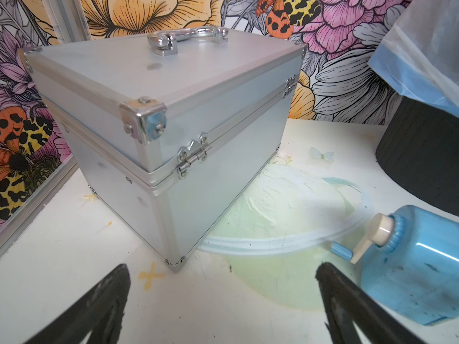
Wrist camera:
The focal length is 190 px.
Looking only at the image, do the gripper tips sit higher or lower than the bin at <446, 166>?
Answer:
In the image, the gripper tips appear lower than the bin at <446, 166>.
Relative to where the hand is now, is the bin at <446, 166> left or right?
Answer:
Right, that's it.
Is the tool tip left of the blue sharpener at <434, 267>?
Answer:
yes
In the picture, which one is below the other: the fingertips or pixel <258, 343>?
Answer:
Pixel <258, 343> appears below the fingertips in the picture.
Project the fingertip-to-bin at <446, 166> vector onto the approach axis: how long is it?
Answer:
15.9 cm ahead.
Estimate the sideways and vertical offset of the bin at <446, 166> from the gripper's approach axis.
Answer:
The gripper should go 28.3 cm right and 2.5 cm down.
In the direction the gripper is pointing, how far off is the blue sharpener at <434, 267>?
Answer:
The blue sharpener at <434, 267>: 3.1 cm.
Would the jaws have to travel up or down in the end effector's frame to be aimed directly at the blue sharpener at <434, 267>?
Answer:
You'd move down.
